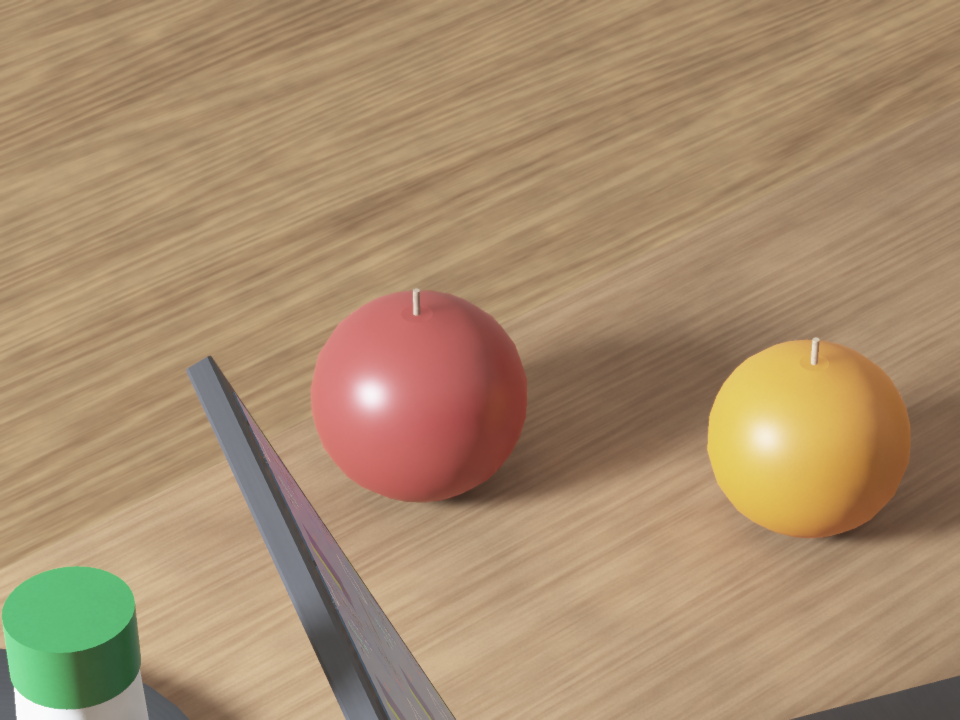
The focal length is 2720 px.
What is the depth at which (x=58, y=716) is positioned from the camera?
615 millimetres

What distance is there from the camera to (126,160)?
2.808 m

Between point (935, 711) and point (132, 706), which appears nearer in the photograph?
point (132, 706)

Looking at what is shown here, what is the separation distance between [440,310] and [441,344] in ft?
0.061

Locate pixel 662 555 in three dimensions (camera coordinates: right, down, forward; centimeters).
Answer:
(6.6, 7.1, 99.0)

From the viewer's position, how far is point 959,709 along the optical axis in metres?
0.905

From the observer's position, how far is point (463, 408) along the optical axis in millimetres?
974

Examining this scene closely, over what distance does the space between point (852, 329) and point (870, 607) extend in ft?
0.568

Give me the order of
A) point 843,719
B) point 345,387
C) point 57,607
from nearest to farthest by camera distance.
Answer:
point 57,607, point 843,719, point 345,387

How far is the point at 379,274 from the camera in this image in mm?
2630

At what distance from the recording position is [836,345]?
0.987 metres

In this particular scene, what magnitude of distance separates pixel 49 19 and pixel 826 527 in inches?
87.33

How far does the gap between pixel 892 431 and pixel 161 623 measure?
0.268 meters

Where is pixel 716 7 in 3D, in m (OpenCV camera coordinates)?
(0.266, -0.397, 3.065)

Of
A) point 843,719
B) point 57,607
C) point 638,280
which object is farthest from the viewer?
point 638,280

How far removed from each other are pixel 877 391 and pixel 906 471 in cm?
7.2

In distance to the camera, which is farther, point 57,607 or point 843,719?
point 843,719

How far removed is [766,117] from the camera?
2.865 meters

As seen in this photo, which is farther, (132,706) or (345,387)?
(345,387)

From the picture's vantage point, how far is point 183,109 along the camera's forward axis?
2892 mm

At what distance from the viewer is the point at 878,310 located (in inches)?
43.98

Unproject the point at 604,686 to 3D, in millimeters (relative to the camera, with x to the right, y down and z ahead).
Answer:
(43, 112, 933)

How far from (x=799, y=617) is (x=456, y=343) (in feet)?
0.513
